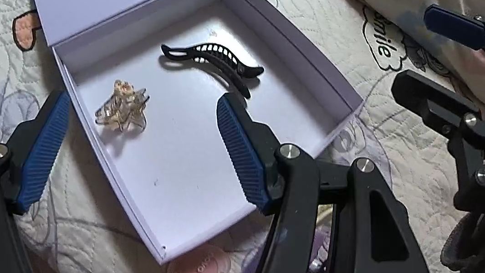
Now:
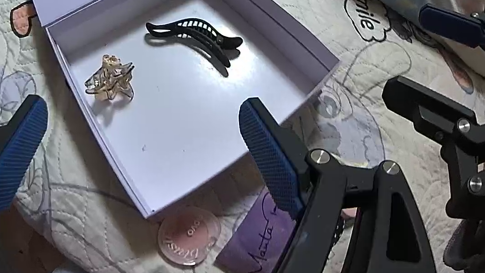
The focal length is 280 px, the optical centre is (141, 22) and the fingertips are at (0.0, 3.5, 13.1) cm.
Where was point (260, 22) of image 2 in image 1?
[282, 49]
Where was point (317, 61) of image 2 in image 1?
[338, 95]
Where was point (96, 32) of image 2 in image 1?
[107, 51]
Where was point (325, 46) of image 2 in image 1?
[344, 77]
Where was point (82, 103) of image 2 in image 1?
[89, 130]
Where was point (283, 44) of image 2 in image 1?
[304, 75]
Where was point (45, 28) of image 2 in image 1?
[52, 47]
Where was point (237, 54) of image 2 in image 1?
[257, 83]
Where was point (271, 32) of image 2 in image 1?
[292, 60]
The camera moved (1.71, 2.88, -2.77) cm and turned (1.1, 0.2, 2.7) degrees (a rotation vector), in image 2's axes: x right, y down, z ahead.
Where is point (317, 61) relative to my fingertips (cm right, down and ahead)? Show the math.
Match in image 1: (338, 95)
Lens distortion: too large to triangulate
Depth ≈ 24.4 cm
Right of the camera ≈ 18.1 cm
Down from the camera ≈ 3.9 cm
Offset = (right, down, depth) − fingertips = (18.1, 3.9, 24.4) − (0.0, 3.5, 13.1) = (18.1, 0.4, 11.3) cm
Between the fingers? no
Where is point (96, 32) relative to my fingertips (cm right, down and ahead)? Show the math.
Match in image 1: (107, 51)
Lens distortion: small
Without the rotation = (107, 51) rotated by (-1.1, -0.2, -2.7) degrees = (107, 58)
Shift in y = 58 − 32 = 26 px
Pixels from centre = 58 − 22 = 36 px
Depth = (focal length × move down − pixels from centre × move ahead) ÷ shift = (280 × 2.88 − 36 × (-2.77)) ÷ 26 = (806.4 − (-99.72)) ÷ 26 = 906.12 ÷ 26 = 34.9 cm
Right of the camera = (x − centre x) × depth ÷ focal length = (96 − 141) × 34.9 ÷ 280 = -5.6 cm
Down from the camera = (y − centre y) × depth ÷ focal length = (32 − 22) × 34.9 ÷ 280 = 1.2 cm
Offset = (right, down, depth) − fingertips = (-5.6, 1.2, 34.9) − (0.0, 3.5, 13.1) = (-5.6, -2.3, 21.8) cm
Between the fingers? no
